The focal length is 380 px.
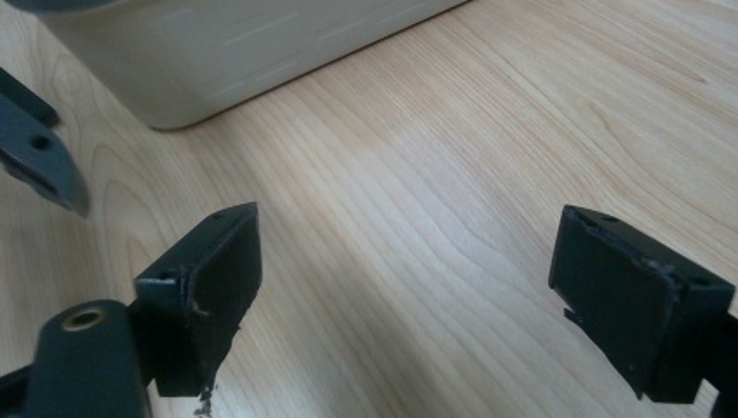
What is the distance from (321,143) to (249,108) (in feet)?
0.16

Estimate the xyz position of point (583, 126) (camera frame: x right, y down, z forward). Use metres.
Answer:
(0.107, -0.041, 0.187)

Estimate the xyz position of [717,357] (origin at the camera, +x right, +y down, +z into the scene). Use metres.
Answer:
(0.057, 0.025, 0.062)

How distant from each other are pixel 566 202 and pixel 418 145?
0.237ft

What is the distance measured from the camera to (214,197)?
181mm

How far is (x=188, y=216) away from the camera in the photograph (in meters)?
0.18

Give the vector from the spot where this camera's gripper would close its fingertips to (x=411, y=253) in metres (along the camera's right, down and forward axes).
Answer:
(0.009, 0.012, 0.047)

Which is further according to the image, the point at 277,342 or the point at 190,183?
the point at 190,183

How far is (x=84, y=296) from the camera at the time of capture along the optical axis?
0.524ft

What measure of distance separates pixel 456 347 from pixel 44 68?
0.953 ft

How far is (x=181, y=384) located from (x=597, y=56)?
0.808 feet

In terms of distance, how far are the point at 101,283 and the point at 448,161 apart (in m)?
0.16

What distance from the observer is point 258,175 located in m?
0.19

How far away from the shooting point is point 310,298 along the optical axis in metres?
0.15

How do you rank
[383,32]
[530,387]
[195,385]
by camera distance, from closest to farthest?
[195,385] → [530,387] → [383,32]

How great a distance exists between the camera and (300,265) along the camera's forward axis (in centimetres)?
16.0

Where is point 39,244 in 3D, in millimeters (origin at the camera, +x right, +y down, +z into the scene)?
(-152, 17, 174)

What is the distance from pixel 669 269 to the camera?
63 mm

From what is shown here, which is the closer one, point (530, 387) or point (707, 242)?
point (530, 387)

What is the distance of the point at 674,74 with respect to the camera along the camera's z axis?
0.20 metres

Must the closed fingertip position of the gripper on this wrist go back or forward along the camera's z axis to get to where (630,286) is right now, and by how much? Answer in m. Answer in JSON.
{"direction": "back", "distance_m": 0.043}

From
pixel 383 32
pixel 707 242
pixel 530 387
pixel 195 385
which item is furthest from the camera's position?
pixel 383 32

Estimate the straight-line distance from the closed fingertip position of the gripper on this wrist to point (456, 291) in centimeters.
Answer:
5.3

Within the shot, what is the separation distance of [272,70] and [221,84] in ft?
0.09

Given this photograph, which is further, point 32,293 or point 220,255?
point 32,293

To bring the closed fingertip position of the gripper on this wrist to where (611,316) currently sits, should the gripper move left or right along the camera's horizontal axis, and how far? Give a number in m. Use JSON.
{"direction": "right", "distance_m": 0.039}

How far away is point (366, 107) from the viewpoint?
0.20 metres
